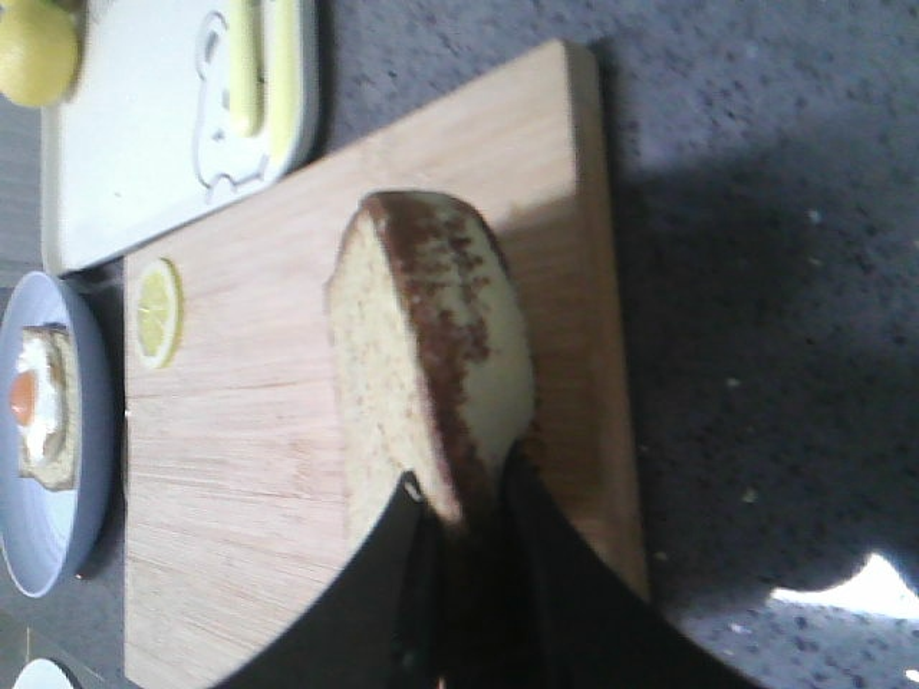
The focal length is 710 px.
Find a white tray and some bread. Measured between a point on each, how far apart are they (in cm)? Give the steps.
White tray: pixel (145, 154), depth ≈ 44.6 cm
Bread: pixel (428, 330), depth ≈ 10.0 cm
Difference across the image ≈ 21.9 cm
Depth difference = 44.6 − 10.0 = 34.6 cm
Straight-line distance = √(difference across the image² + depth difference²) = √(21.9² + 34.6²) = 40.9 cm
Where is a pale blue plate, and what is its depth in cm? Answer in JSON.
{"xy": [49, 527], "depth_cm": 54.2}
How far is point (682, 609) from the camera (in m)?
0.18
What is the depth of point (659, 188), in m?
0.19
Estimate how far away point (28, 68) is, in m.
0.52
